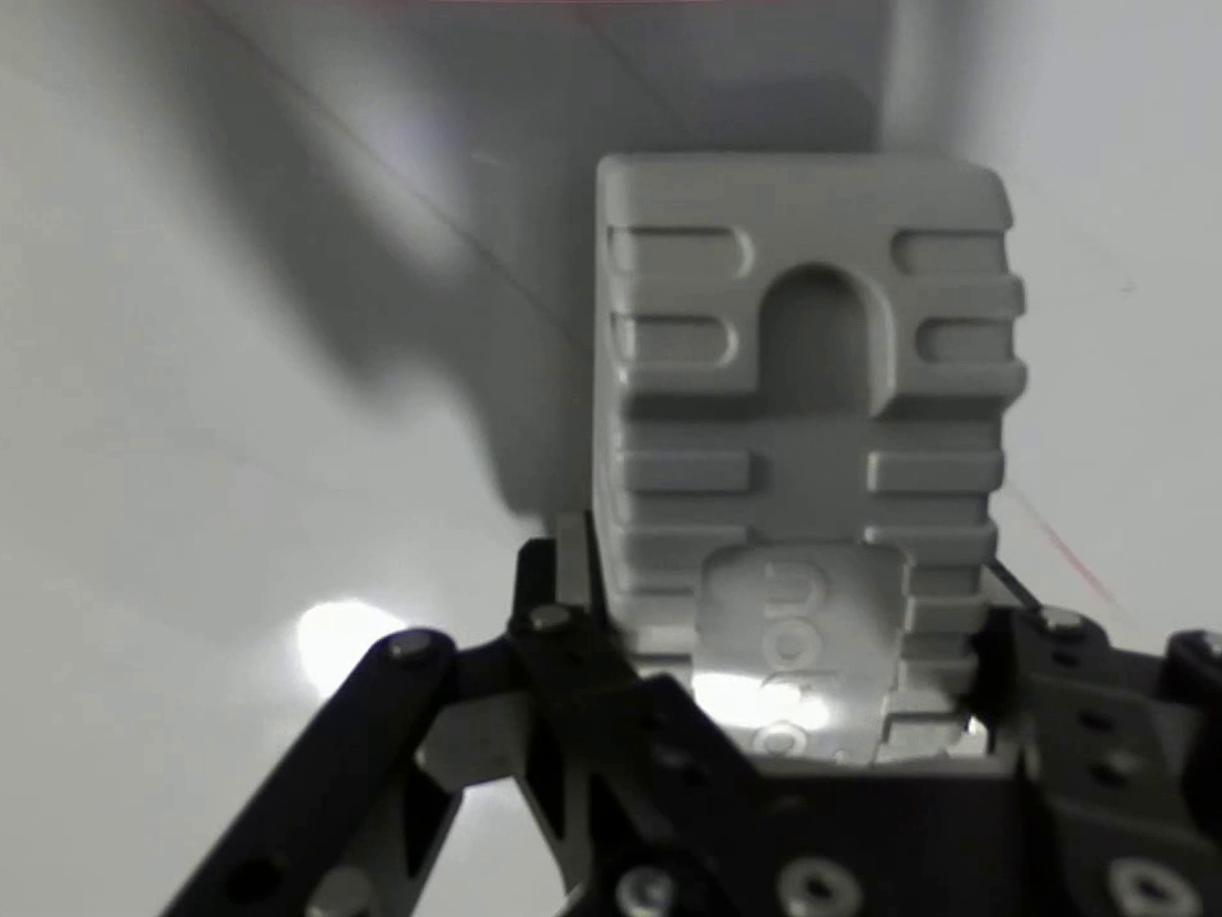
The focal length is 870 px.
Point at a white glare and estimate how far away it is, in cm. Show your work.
Location: (345, 625)
Opposite edges: (303, 667), (370, 605)
Apparent size = √((370 − 303)² + (667 − 605)²) = 91 px
True size ≈ 1.9 cm
Depth = focal length × true size / apparent size = 870 × 1.9 / 91 = 18.2 cm
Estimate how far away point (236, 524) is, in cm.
15.8
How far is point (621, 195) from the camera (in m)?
0.117
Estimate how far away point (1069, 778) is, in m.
0.085
